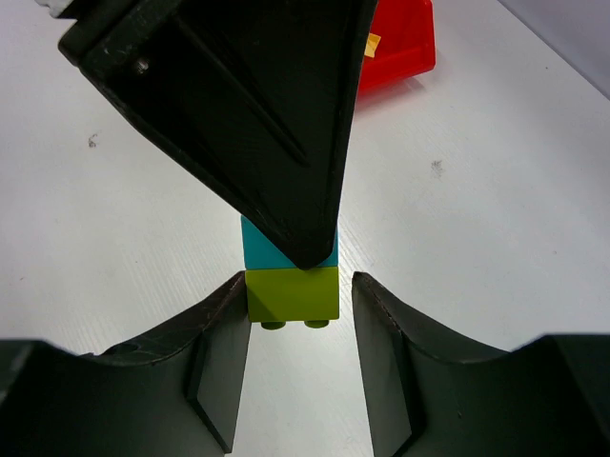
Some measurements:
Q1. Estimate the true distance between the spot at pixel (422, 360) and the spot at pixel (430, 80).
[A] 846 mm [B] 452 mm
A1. [B]

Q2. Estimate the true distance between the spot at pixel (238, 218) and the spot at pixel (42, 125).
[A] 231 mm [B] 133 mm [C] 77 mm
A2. [A]

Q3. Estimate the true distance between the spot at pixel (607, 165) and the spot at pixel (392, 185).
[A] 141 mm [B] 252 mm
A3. [B]

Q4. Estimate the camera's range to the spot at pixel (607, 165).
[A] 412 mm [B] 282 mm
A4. [A]

